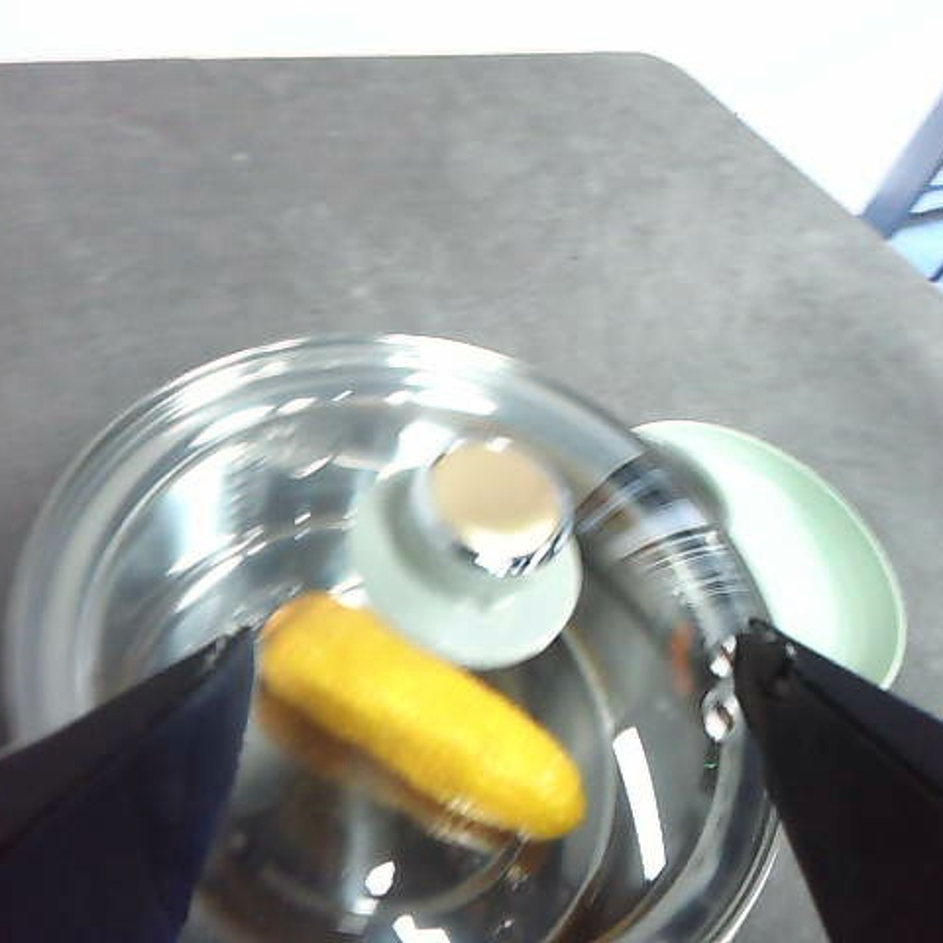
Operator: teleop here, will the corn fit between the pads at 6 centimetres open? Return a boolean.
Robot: true
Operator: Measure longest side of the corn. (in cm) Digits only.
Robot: 10.4
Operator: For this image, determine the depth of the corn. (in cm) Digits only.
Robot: 23.7
